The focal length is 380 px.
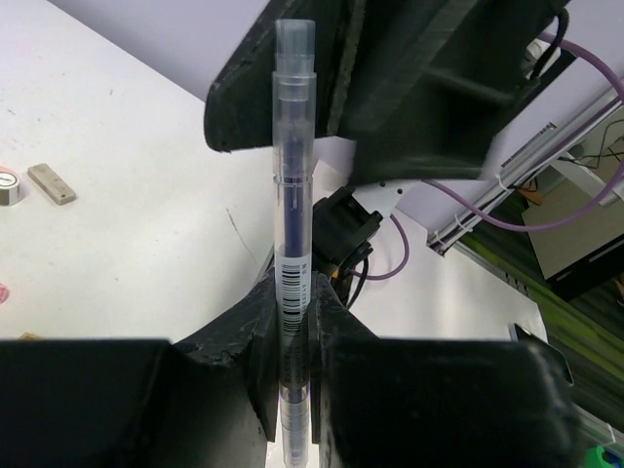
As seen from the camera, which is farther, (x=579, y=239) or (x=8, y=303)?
(x=579, y=239)

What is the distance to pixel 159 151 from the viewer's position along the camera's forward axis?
560mm

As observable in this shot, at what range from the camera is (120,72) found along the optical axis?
0.62 metres

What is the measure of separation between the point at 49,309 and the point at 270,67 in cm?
37.8

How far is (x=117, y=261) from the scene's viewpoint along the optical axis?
1.384ft

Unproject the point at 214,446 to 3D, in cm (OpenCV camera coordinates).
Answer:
(-1.6, 3.4, 6.2)

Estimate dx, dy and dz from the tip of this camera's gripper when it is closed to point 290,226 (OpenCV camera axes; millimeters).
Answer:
(1, -19, -56)

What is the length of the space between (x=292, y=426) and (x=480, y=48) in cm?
13.0

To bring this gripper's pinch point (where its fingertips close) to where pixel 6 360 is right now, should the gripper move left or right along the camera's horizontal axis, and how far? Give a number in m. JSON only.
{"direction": "left", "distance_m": 0.021}

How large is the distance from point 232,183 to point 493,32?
51.8cm

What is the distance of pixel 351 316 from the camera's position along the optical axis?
0.314 ft

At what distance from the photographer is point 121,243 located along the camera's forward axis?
1.437ft

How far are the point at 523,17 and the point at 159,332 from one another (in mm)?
397

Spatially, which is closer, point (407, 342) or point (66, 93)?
point (407, 342)

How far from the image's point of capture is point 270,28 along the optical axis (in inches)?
3.31

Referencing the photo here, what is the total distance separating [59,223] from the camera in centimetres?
41.4

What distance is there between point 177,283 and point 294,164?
394 mm

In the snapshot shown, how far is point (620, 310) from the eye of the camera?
3707 mm

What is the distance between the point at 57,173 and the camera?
1.477ft

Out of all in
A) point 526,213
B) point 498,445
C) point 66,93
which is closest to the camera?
point 498,445

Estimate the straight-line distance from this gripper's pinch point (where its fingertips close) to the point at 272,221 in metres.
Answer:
0.45

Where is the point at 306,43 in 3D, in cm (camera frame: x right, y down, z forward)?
(-0.1, -4.3, 8.5)

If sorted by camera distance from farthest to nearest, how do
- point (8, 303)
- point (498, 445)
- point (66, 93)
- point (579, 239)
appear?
point (579, 239), point (66, 93), point (8, 303), point (498, 445)

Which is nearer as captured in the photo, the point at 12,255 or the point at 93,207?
the point at 12,255

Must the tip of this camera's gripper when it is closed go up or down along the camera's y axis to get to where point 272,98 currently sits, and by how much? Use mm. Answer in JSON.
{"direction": "up", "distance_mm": 48}

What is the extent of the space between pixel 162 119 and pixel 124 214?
215 millimetres

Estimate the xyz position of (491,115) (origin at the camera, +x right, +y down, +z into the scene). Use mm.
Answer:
(57, -39, 122)
